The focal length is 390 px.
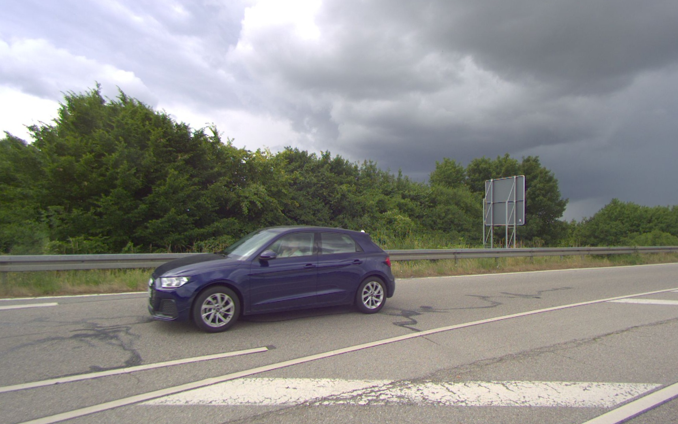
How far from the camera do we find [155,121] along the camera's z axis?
15.5 metres

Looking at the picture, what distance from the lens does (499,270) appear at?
12.7 metres

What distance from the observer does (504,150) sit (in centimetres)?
3411

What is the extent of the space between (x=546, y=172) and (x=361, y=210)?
1947 centimetres

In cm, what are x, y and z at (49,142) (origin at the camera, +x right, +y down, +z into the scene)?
(-968, -222, 1301)

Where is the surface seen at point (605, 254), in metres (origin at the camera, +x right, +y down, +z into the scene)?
(12.25, 1.87, 17.85)

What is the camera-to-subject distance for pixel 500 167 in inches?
1269

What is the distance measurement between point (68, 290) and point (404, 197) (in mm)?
19974

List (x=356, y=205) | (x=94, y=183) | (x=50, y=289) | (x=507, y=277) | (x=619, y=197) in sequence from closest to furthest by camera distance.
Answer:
1. (x=50, y=289)
2. (x=507, y=277)
3. (x=94, y=183)
4. (x=356, y=205)
5. (x=619, y=197)

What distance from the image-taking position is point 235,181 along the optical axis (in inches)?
739

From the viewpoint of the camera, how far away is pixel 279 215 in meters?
19.4

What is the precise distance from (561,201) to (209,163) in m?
27.3

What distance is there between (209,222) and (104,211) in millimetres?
3618

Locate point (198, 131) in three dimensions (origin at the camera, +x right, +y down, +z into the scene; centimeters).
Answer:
(-607, -332, 1682)

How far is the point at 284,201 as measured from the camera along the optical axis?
21.3 meters

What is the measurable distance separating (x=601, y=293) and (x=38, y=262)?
40.0ft

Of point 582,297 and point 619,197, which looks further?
point 619,197

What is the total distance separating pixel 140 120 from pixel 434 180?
81.0ft

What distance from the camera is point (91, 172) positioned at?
13.2m

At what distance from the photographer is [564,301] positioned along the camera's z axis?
764 cm

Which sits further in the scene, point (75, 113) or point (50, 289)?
point (75, 113)

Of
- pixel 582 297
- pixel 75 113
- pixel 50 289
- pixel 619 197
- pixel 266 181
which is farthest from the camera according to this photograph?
pixel 619 197

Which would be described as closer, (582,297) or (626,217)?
(582,297)
